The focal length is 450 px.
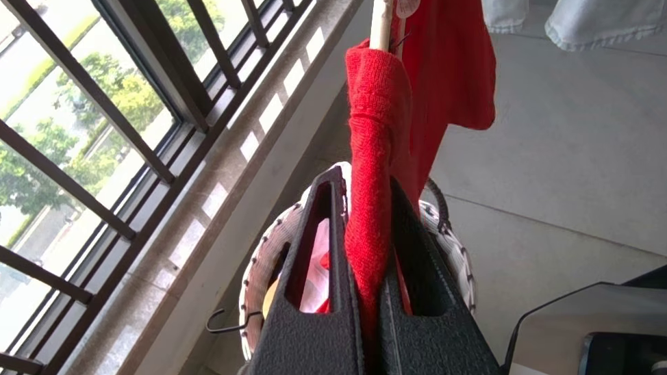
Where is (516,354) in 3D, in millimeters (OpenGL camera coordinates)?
(283, -258, -690)

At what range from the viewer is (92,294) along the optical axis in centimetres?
74.3

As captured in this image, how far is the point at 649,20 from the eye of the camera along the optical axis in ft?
2.179

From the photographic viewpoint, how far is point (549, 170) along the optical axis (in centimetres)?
117.2

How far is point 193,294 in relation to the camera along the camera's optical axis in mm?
870

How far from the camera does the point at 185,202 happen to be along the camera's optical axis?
2.900 ft

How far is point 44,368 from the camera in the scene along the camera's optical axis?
686 millimetres

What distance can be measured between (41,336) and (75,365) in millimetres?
75

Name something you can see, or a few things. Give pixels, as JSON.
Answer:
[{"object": "basket", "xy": [457, 250]}]

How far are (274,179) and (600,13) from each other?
705 mm

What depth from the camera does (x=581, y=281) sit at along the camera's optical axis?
1.019 metres

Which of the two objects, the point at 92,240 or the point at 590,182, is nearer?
the point at 92,240

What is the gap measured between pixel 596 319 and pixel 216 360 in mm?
754

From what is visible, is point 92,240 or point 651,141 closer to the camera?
point 92,240

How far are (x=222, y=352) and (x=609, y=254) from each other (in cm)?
91.5

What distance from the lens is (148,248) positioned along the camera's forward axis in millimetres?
838

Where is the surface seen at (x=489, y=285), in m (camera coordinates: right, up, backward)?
(0.361, -0.229, -1.044)
